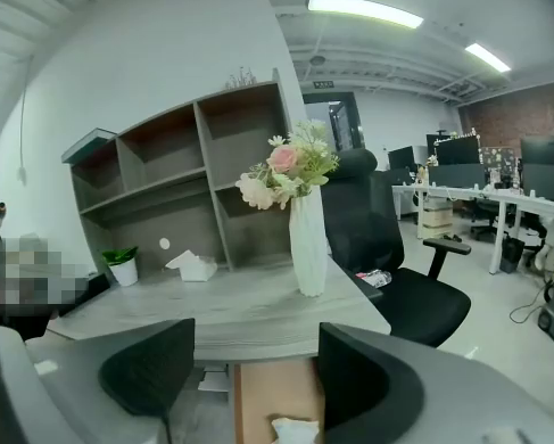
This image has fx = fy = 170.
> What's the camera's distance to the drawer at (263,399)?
Approx. 0.246m
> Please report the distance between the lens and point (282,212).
Approx. 0.615m
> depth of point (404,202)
Approx. 3.064m
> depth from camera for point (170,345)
Approx. 0.056m
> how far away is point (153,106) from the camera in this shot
Approx. 0.508m
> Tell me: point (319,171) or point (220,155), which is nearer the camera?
Point (319,171)
